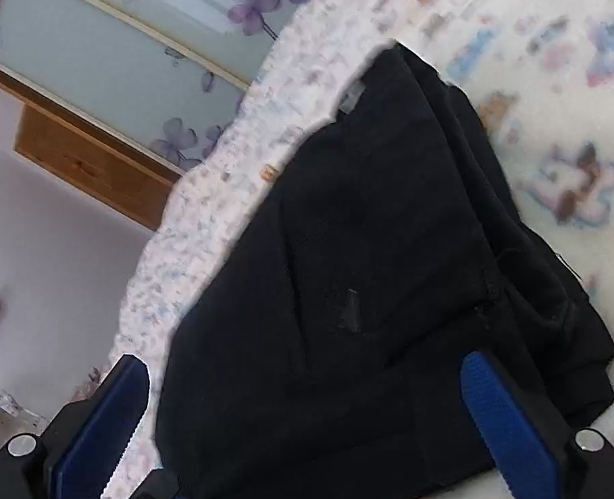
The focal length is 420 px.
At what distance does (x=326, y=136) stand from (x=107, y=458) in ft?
0.599

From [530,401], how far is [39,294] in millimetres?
3123

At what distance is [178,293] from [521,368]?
667 millimetres

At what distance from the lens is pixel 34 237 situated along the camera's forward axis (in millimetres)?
2729

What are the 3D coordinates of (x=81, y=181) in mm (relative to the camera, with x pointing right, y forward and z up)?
(-1944, 3181, 573)

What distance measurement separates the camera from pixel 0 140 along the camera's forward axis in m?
2.858

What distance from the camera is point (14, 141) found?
288.1 centimetres

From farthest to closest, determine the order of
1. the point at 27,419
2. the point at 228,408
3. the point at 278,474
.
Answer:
the point at 27,419 > the point at 228,408 > the point at 278,474

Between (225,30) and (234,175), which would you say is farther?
(225,30)

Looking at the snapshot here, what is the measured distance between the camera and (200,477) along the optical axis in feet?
0.719

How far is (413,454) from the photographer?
120mm

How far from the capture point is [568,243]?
120mm

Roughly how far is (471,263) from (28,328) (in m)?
2.955

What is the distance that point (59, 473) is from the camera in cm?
6.1

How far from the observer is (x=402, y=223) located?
0.147m

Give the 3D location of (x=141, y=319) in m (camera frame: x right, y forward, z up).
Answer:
(-0.384, 0.905, -0.163)

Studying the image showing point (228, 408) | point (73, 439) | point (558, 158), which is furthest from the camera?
point (228, 408)

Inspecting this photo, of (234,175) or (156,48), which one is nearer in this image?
(234,175)

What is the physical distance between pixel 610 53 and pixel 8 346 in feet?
9.680

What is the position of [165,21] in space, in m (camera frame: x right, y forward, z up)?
(-0.750, 1.868, 1.200)

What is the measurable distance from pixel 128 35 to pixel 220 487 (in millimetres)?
2341

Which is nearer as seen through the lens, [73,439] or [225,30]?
[73,439]

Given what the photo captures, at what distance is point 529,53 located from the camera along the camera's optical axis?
0.568 feet
